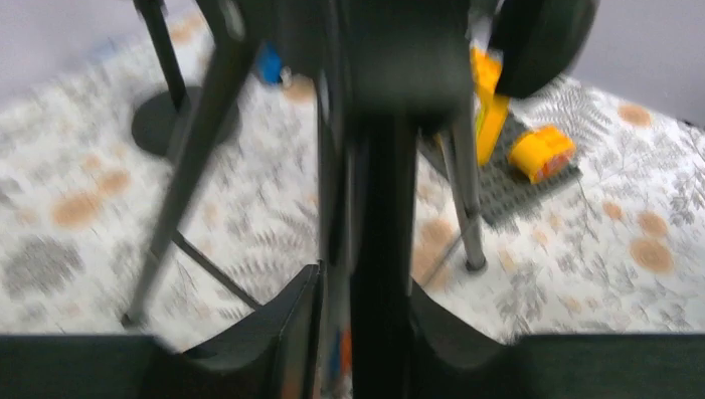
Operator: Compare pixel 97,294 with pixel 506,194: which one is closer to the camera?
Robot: Pixel 97,294
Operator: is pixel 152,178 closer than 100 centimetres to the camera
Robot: Yes
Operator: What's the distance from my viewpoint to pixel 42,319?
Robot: 32.7 centimetres
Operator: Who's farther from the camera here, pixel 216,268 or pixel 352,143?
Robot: Pixel 216,268
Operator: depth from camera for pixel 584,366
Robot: 3.2 centimetres
